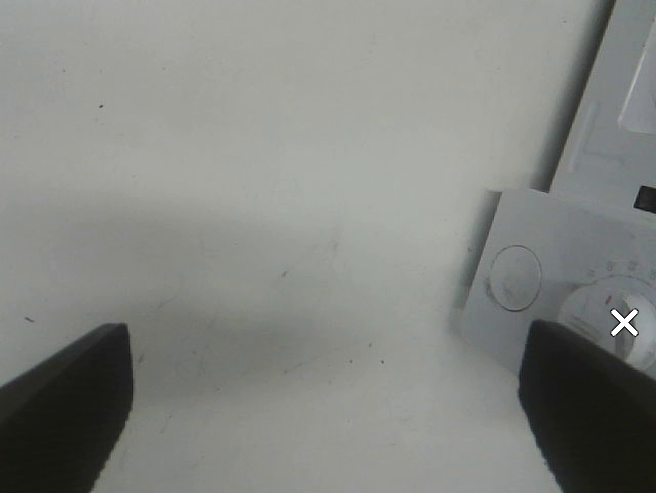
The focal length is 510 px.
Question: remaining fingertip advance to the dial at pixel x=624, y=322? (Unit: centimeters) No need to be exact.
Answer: Approximately 8 cm

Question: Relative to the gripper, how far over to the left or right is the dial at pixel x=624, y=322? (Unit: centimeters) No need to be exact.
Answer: Right by 12 cm

